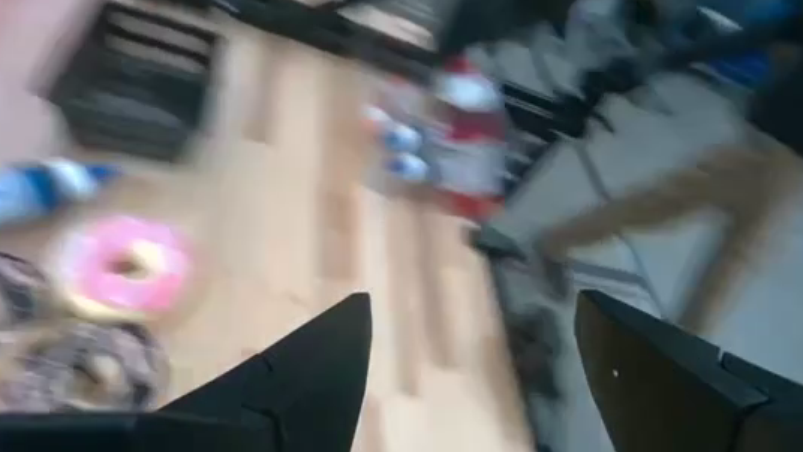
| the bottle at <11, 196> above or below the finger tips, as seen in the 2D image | above |
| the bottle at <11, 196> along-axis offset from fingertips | 20 cm |
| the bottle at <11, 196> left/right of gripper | left |
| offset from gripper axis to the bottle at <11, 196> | 29 cm left and 3 cm down |
